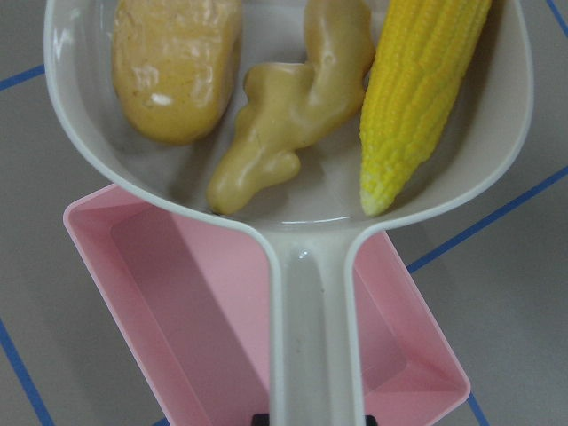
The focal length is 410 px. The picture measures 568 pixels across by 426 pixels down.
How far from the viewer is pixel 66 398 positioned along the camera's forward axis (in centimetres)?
41.1

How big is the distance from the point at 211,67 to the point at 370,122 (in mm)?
71

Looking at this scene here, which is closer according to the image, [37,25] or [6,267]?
[6,267]

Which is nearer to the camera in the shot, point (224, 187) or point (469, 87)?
point (224, 187)

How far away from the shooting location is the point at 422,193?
186 mm

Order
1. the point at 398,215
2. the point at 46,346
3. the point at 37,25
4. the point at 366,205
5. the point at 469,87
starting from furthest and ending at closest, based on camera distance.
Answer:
the point at 37,25 → the point at 46,346 → the point at 469,87 → the point at 366,205 → the point at 398,215

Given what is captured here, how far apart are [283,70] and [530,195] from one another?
0.49 meters

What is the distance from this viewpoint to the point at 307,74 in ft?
0.59

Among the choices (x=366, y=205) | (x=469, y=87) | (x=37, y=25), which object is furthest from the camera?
(x=37, y=25)

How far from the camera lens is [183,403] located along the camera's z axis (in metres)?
0.38

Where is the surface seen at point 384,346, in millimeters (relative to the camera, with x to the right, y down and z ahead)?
(114, 149, 470)

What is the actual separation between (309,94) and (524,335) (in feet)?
1.59

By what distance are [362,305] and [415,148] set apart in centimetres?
32.5

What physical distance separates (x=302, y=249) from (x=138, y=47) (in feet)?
0.35

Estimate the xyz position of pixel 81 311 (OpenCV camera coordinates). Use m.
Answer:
(-0.209, 0.099, 0.425)

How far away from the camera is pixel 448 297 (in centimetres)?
50.1

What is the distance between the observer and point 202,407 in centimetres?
42.7

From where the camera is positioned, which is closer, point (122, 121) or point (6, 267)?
point (122, 121)

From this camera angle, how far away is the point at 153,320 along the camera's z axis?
0.43 metres

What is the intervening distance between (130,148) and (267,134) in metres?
0.06

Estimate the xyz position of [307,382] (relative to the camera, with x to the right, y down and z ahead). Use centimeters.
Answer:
(0.7, 5.3, 13.2)

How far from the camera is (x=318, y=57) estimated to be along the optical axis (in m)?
0.18

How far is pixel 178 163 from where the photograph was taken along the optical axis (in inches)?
7.38
